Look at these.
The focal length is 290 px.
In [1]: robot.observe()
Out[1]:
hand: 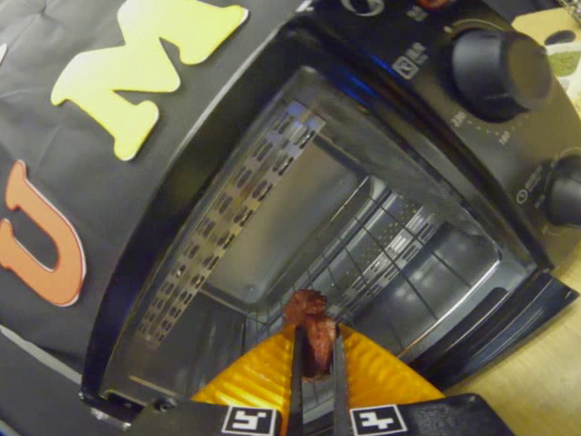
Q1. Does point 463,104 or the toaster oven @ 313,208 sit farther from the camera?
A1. toaster oven @ 313,208

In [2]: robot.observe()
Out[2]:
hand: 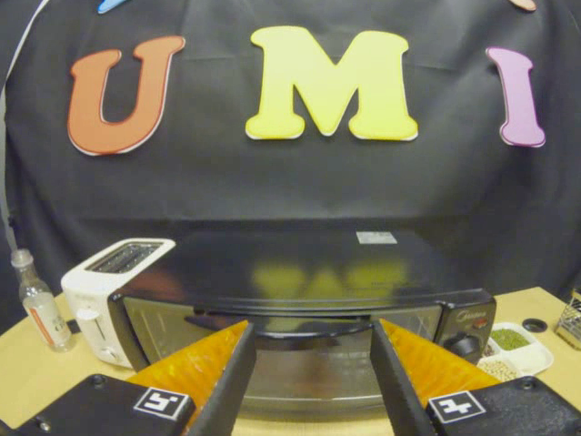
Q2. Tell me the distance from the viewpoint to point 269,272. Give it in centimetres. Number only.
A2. 26.6

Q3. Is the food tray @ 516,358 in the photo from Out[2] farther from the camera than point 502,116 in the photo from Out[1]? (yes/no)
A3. yes

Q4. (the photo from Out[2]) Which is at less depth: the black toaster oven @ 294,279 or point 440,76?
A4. black toaster oven @ 294,279

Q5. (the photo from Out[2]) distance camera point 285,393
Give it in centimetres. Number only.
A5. 22.0

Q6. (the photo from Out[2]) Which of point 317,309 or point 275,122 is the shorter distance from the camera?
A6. point 317,309

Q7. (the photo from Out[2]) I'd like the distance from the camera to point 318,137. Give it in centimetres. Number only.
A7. 53.7

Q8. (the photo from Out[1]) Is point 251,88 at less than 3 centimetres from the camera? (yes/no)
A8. no

